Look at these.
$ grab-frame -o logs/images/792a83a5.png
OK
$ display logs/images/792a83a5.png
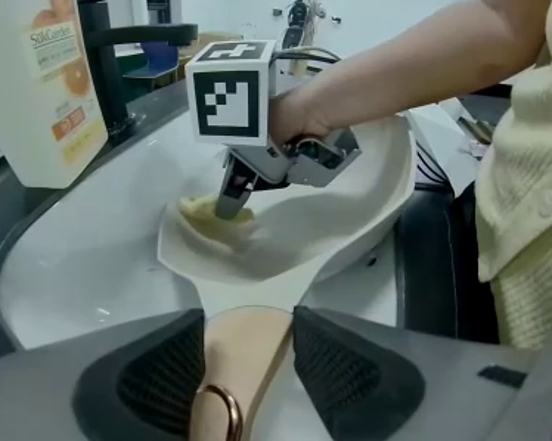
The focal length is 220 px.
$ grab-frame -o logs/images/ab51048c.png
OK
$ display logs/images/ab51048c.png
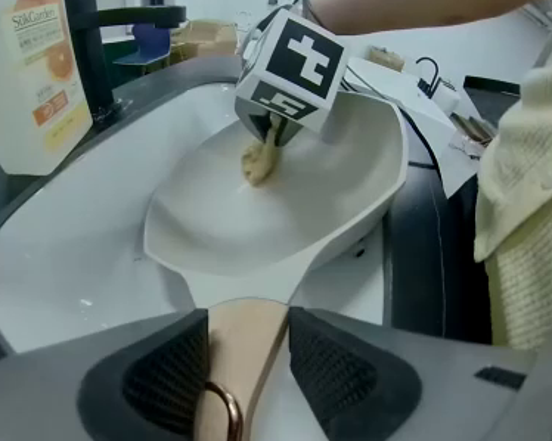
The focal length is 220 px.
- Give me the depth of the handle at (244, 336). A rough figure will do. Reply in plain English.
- Roughly 10 cm from the viewpoint.
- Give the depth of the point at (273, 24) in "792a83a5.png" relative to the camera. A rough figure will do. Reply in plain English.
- The point at (273, 24) in "792a83a5.png" sits about 314 cm away.
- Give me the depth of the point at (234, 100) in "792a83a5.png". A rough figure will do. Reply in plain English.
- Depth: 15 cm.
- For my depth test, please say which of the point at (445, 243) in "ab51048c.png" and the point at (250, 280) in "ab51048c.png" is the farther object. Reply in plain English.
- The more distant is the point at (445, 243) in "ab51048c.png".
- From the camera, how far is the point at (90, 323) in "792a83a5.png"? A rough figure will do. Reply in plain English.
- Estimated at 13 cm.
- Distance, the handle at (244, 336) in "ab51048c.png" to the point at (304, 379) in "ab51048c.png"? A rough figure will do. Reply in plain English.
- I'd say 3 cm.
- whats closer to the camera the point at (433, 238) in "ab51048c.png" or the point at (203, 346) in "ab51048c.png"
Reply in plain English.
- The point at (203, 346) in "ab51048c.png".
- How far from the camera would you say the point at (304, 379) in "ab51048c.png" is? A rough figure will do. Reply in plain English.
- 9 cm or so.
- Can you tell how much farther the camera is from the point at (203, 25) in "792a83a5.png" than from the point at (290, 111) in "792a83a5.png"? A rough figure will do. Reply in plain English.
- by 267 cm
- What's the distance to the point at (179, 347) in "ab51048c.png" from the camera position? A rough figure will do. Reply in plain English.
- Approximately 7 cm.
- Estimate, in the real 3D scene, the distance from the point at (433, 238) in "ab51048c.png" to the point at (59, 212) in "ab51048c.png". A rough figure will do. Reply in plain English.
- It comes to 36 cm.
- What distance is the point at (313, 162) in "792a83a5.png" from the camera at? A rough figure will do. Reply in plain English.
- I'd estimate 21 cm.
